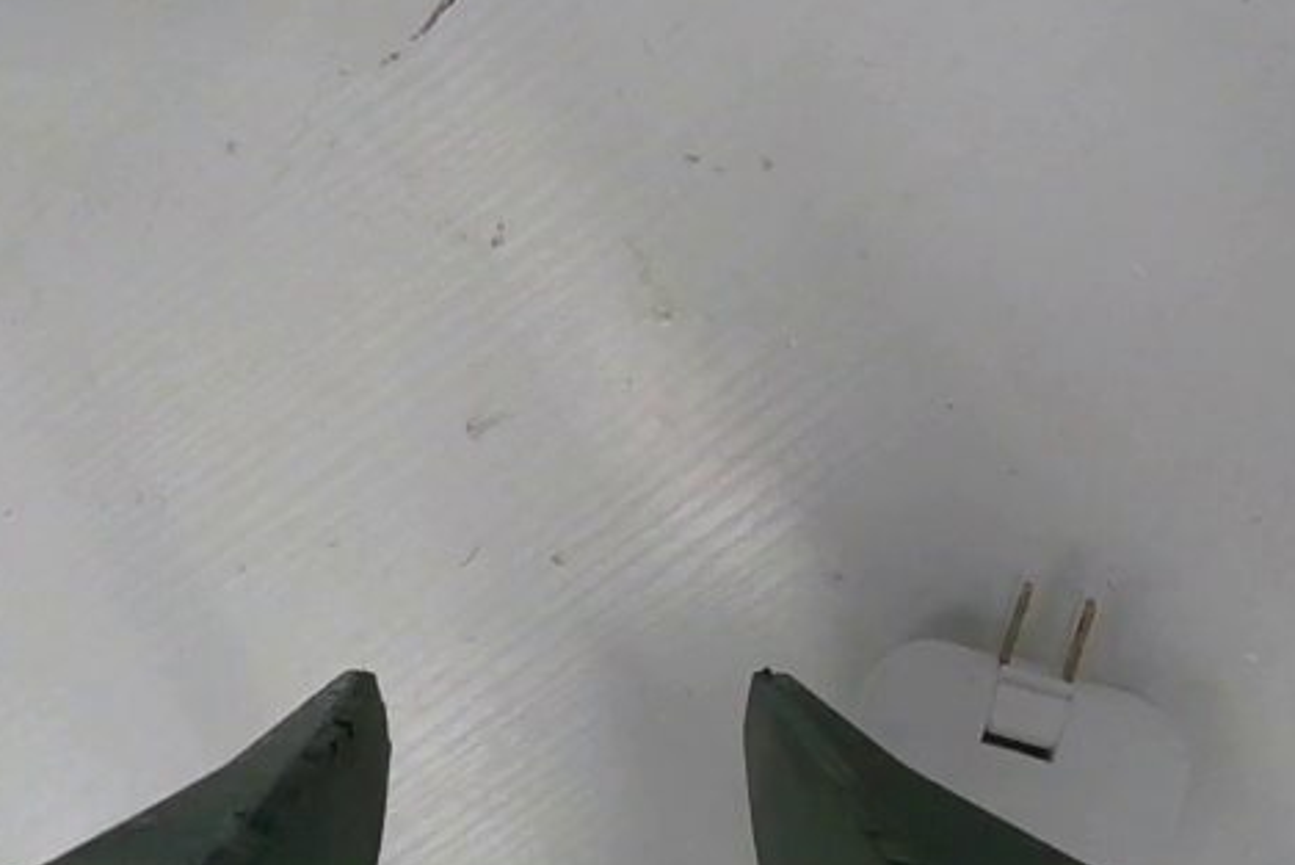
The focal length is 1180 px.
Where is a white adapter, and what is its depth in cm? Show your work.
Pixel: (1036, 742)
Opposite edges: (919, 641), (1189, 787)
Size in the image = √((1189 − 919)² + (787 − 641)²) = 307 px
Actual size ≈ 5.9 cm
Depth = focal length × actual size ÷ size in the image = 1180 × 5.9 ÷ 307 = 22.7 cm
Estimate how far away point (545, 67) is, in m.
0.269
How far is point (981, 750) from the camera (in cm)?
24.3
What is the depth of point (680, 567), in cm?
26.3
